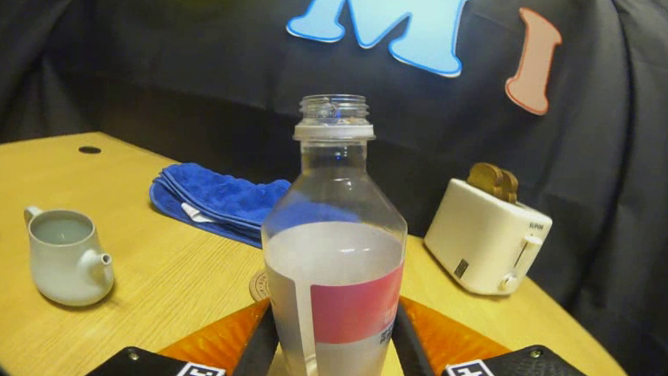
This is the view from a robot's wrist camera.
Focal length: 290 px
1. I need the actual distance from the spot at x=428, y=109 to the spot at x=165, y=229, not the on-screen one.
0.425 metres
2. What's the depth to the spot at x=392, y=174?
0.450 metres
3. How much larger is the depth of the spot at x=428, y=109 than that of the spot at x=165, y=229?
0.136 metres
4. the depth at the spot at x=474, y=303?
0.294 metres
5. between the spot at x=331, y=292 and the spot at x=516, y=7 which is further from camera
the spot at x=516, y=7
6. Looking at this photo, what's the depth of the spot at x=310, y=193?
0.085 metres
